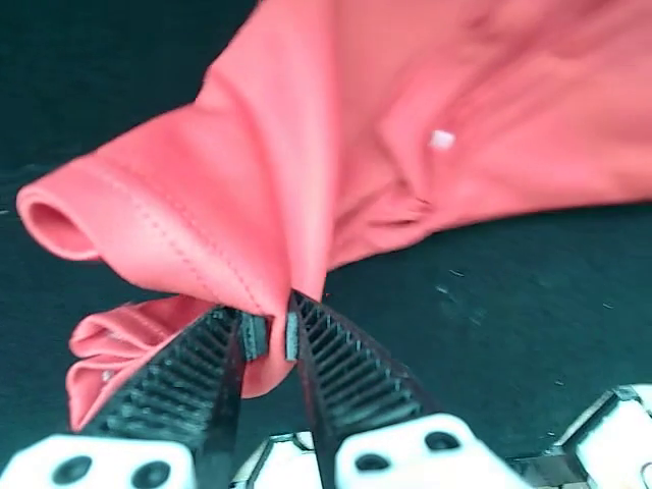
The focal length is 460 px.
Query: How far is the spot at pixel (182, 15) located from the spot at pixel (181, 430)?
(A) 6 cm
(B) 3 cm
(C) 18 cm
(D) 10 cm
Result: (C)
Query: From this vantage point, how far off is the spot at pixel (47, 75)?
(A) 22 cm
(B) 40 cm
(C) 73 cm
(D) 132 cm
Result: (A)
Query: What distance separates the spot at pixel (182, 15) from the camera?
(A) 21 cm
(B) 141 cm
(C) 74 cm
(D) 39 cm
Result: (A)
Query: Need depth of the spot at pixel (203, 398) from the camera.
(A) 2 cm
(B) 18 cm
(C) 5 cm
(D) 9 cm
Result: (D)
